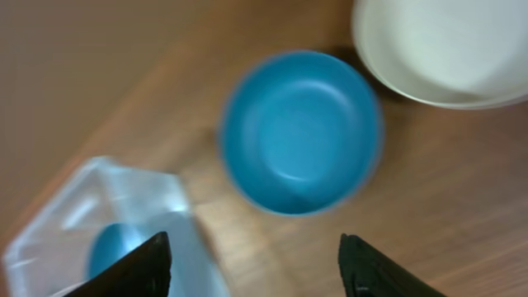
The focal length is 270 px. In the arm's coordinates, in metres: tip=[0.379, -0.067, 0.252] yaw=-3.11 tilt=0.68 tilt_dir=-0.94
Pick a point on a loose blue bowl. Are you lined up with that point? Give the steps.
Loose blue bowl: at (301, 131)
Spot straight below the gripper: (349, 198)
Error right in the image ~ -0.060 m
Error up in the image ~ 0.089 m
Image right, in the arm's axes = (cos(yaw), sin(yaw)) = (cos(-3.11), sin(-3.11)) = (-1.000, -0.032)
Image up, in the arm's axes = (-sin(yaw), cos(yaw)) = (0.032, -1.000)
Move = error right * image right + error up * image up = -0.060 * (-1.000, -0.032) + 0.089 * (0.032, -1.000) = (0.063, -0.087) m
New position = tip + move = (0.379, -0.067) + (0.063, -0.087) = (0.442, -0.154) m
Distance to move = sqrt(0.063**2 + (-0.087)**2) = 0.107 m
Lined up (within 0.02 m)? 0.107 >= 0.02, so no
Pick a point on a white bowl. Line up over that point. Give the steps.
White bowl: at (446, 49)
Spot straight below the gripper: (349, 198)
Error right in the image ~ 0.114 m
Error up in the image ~ 0.173 m
Image right, in the arm's axes = (cos(yaw), sin(yaw)) = (cos(-3.11), sin(-3.11)) = (-1.000, -0.032)
Image up, in the arm's axes = (-sin(yaw), cos(yaw)) = (0.032, -1.000)
Move = error right * image right + error up * image up = 0.114 * (-1.000, -0.032) + 0.173 * (0.032, -1.000) = (-0.108, -0.177) m
New position = tip + move = (0.379, -0.067) + (-0.108, -0.177) = (0.271, -0.244) m
Distance to move = sqrt((-0.108)**2 + (-0.177)**2) = 0.207 m
Already lined up (within 0.02 m)? 0.207 >= 0.02, so no
